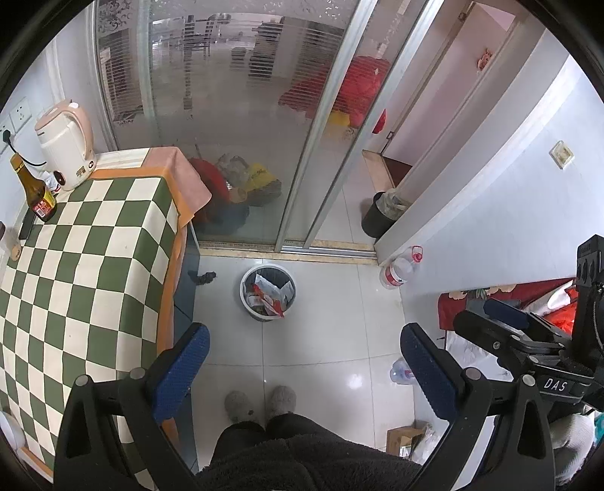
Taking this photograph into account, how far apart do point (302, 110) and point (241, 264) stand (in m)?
0.891

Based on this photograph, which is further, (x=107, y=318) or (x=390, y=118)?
(x=390, y=118)

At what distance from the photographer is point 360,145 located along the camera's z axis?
75.1 centimetres

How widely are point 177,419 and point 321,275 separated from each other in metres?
1.077

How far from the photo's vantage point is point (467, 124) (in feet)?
2.739

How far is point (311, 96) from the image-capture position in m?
0.563

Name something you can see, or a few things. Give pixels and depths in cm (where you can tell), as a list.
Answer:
- checkered table [76,272]
- white wastebasket [267,292]: 99.6 cm
- sliding glass door [242,124]

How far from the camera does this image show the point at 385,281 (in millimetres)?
1401

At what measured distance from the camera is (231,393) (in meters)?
0.937

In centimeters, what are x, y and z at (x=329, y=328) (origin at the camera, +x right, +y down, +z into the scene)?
(15.8, 40.0, 123.4)

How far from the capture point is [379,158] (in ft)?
7.003

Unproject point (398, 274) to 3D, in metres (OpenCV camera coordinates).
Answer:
(0.588, 0.112, 1.307)

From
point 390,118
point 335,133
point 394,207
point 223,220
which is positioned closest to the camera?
point 335,133

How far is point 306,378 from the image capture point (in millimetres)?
1077

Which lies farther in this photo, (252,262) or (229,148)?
(252,262)

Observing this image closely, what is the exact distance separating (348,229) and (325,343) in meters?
0.795

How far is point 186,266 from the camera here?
89.8 centimetres

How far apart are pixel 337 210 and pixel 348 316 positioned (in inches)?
29.92
